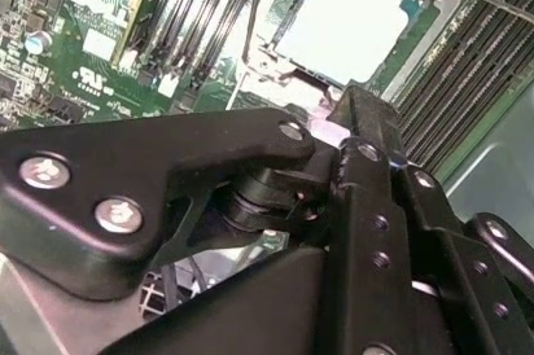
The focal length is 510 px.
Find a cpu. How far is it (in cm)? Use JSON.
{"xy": [349, 18], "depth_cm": 22.3}
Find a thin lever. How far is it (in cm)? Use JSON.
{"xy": [498, 4], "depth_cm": 22.2}
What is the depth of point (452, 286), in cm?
9.0
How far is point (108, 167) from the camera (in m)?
0.07
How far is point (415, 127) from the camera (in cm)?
25.7
